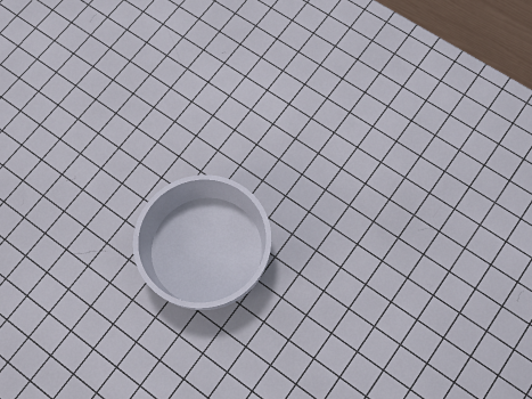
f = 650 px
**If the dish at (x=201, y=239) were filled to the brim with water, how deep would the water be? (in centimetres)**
Roughly 1.7 cm

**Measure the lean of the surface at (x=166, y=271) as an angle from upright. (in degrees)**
Roughly 90 degrees

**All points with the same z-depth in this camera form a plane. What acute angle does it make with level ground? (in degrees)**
Roughly 20 degrees

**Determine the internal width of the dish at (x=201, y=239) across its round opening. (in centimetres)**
Roughly 5.6 cm

